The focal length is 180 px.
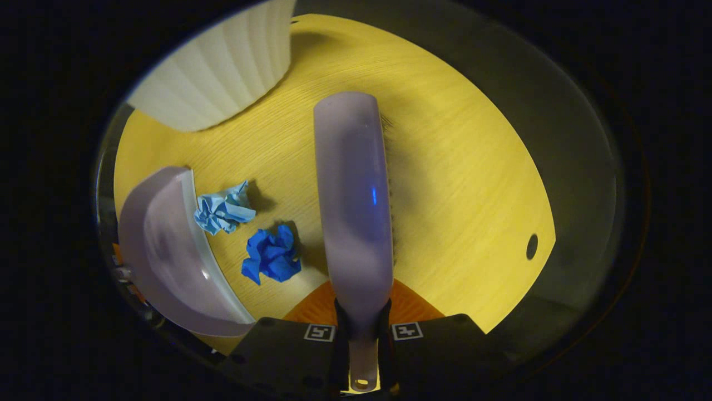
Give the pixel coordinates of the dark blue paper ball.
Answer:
(271, 255)

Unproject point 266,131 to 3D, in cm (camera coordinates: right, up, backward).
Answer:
(-8.8, 8.0, -14.3)

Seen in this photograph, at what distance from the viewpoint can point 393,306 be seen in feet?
0.291

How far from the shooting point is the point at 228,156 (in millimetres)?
136

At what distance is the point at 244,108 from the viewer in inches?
5.30

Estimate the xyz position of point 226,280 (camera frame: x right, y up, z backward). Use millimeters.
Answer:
(-130, -85, -128)

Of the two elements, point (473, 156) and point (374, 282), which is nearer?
point (374, 282)

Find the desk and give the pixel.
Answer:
(461, 184)

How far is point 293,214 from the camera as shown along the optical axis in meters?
0.144

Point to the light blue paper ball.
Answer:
(222, 209)

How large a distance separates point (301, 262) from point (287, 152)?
0.110 m

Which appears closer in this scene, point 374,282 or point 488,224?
point 374,282

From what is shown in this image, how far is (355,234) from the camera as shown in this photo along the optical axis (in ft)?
0.279

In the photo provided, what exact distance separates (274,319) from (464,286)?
207 millimetres

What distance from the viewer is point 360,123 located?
8.2cm

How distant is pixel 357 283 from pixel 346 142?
0.083 metres

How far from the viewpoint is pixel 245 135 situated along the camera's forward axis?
13.9cm

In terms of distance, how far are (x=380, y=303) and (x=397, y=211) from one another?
3.70 inches

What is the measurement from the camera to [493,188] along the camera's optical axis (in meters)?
0.184
